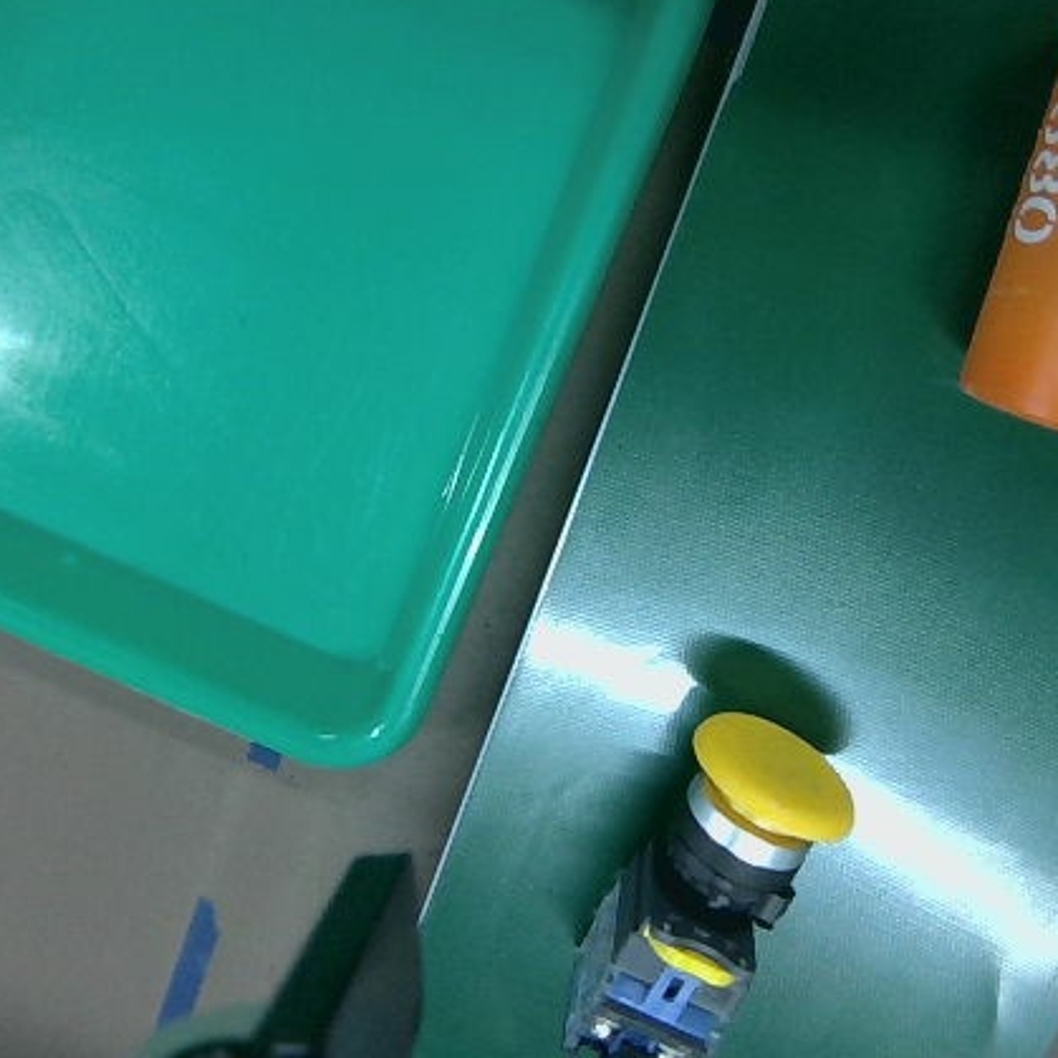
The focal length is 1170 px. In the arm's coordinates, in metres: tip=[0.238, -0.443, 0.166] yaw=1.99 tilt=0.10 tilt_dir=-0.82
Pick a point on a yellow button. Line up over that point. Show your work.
Yellow button: at (771, 778)
Going straight down, the gripper lands at: (777, 641)
Error right in the image: about -0.001 m
Error up in the image: about -0.025 m
Image right, in the arm's axes = (cos(yaw), sin(yaw)) = (cos(1.99), sin(1.99)) = (-0.407, 0.913)
Image up, in the arm's axes = (-sin(yaw), cos(yaw)) = (-0.913, -0.407)
Move = error right * image right + error up * image up = -0.001 * (-0.407, 0.913) + (-0.025) * (-0.913, -0.407) = (0.023, 0.009) m
New position = tip + move = (0.238, -0.443) + (0.023, 0.009) = (0.261, -0.434) m
Length of the move = sqrt(0.023^2 + 0.009^2) = 0.025 m
Already lined up (within 0.02 m)? 0.025 >= 0.02, so no
